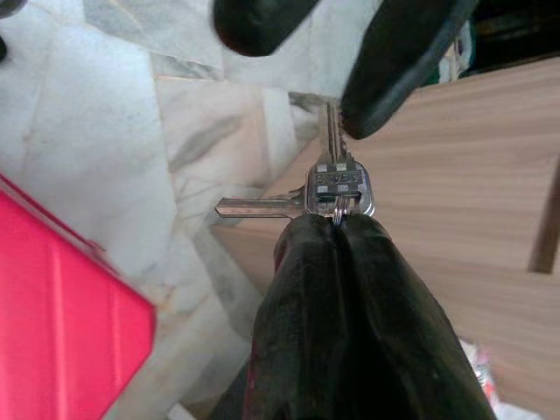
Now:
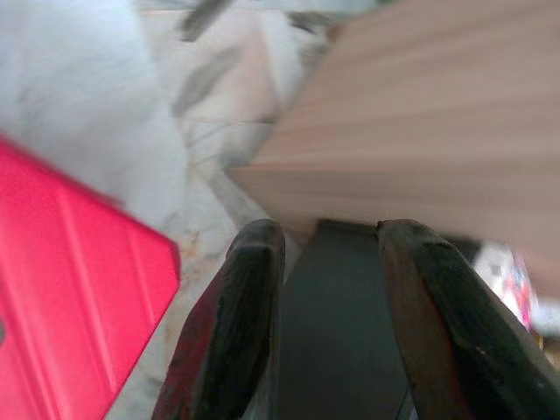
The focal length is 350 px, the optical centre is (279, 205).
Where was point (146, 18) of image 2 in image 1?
[159, 82]
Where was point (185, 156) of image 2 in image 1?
[173, 210]
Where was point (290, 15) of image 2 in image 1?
[290, 94]
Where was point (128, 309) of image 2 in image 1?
[96, 370]
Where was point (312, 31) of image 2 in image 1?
[309, 110]
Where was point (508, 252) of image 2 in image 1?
[474, 347]
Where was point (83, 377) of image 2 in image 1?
out of view
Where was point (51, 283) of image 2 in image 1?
[26, 338]
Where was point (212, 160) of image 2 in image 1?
[199, 217]
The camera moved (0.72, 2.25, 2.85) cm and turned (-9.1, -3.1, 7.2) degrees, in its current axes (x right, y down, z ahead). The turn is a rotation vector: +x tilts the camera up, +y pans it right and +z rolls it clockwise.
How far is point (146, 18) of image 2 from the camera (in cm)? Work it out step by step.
In image 1: (159, 82)
Lens distortion: small
With the camera's turn undone = (159, 82) rotated by (9.1, 3.1, -7.2) degrees = (154, 35)
Shift in y = 35 − 18 = 17 px
Pixels from centre = 35 − 205 = -170 px
Depth = (focal length × move down − pixels from centre × move ahead) / shift = (350 × 2.25 − (-170) × 2.85) / 17 = (787.5 − (-484.5)) / 17 = 1272 / 17 = 74.8 cm
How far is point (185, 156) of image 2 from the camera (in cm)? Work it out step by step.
In image 1: (173, 210)
Lens distortion: small
With the camera's turn undone = (173, 210) rotated by (9.1, 3.1, -7.2) degrees = (191, 167)
Shift in y = 167 − 156 = 11 px
Pixels from centre = 167 − 205 = -38 px
Depth = (focal length × move down − pixels from centre × move ahead) / shift = (350 × 2.25 − (-38) × 2.85) / 11 = (787.5 − (-108.3)) / 11 = 895.8 / 11 = 81.4 cm
